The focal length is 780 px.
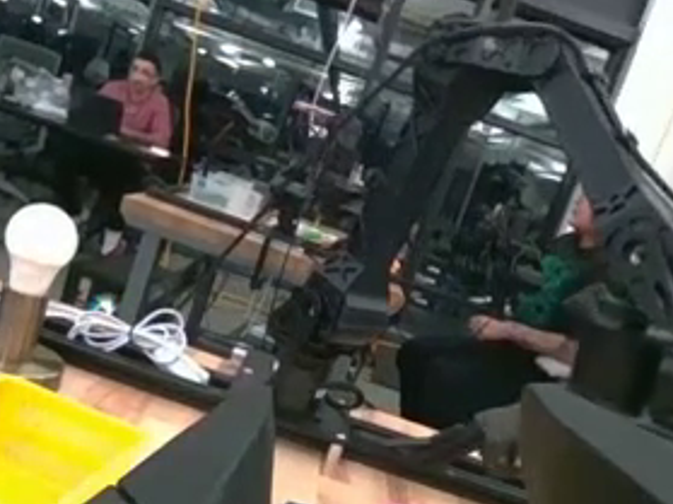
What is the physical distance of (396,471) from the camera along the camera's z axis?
2.469 ft

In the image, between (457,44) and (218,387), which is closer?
(457,44)

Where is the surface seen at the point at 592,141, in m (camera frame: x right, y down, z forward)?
(0.183, -0.079, 0.565)

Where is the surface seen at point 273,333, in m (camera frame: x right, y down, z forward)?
(-0.062, 0.081, 0.771)

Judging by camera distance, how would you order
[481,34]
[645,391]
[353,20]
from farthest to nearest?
[353,20]
[481,34]
[645,391]

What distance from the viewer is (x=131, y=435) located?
1.664 feet

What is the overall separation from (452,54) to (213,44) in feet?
12.100

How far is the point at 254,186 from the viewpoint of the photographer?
2.406 m

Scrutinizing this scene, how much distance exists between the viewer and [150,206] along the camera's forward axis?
6.883 feet

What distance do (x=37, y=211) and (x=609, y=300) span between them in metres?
0.460

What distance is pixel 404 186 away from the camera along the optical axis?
718 millimetres

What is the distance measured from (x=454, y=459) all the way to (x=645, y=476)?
0.722 meters

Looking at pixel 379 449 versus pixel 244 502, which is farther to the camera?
pixel 379 449

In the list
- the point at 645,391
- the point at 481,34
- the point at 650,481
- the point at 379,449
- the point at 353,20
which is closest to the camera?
the point at 650,481

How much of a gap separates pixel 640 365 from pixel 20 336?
49.5 centimetres

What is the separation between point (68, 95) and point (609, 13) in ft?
9.556

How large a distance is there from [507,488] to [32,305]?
481 millimetres

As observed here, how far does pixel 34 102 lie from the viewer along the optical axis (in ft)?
12.506

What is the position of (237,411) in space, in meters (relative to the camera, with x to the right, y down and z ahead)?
(-0.012, 0.019, 0.095)

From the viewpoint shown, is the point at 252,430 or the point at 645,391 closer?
the point at 252,430

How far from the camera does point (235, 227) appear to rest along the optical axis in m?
2.165

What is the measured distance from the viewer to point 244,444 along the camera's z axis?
8.4cm

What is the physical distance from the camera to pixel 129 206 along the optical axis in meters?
2.097
